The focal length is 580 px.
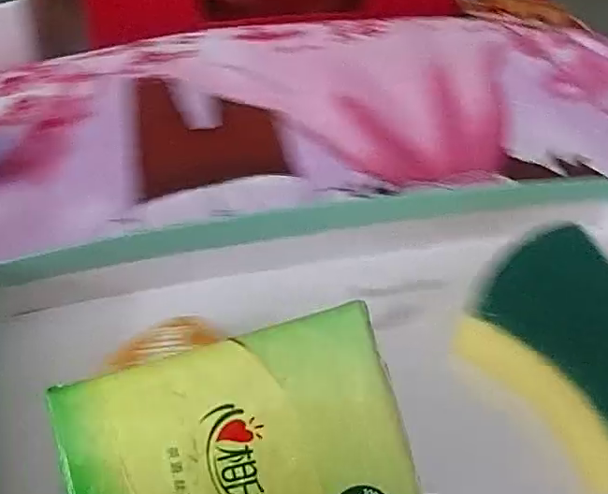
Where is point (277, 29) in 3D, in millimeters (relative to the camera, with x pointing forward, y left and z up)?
(398, 16, 159)

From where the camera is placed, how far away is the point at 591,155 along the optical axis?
1.049 feet

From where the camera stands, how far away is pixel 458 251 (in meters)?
0.249

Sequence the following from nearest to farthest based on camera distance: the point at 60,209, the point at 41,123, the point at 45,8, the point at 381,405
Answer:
the point at 381,405 → the point at 60,209 → the point at 41,123 → the point at 45,8

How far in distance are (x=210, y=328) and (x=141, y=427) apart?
10.2 cm

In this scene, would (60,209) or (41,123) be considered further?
(41,123)

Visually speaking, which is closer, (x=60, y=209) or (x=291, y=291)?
(x=291, y=291)

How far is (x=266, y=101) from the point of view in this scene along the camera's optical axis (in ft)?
1.071

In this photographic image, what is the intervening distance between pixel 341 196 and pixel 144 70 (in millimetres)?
165

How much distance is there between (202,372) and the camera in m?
0.098

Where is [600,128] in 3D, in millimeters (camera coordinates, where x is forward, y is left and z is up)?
(345, -198, 86)

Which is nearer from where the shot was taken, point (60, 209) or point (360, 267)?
point (360, 267)

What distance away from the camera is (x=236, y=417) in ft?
0.312

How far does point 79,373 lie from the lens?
198mm

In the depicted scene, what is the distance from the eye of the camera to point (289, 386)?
9.7 centimetres

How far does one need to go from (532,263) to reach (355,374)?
0.450 ft

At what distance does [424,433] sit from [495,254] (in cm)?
9.6

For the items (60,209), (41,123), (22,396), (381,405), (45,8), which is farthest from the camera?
(45,8)

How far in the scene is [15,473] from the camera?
0.169 meters

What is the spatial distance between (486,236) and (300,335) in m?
0.175

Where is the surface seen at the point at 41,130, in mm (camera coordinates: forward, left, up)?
(303, 147, 72)

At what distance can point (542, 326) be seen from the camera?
0.626 ft

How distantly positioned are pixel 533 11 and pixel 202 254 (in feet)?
1.709
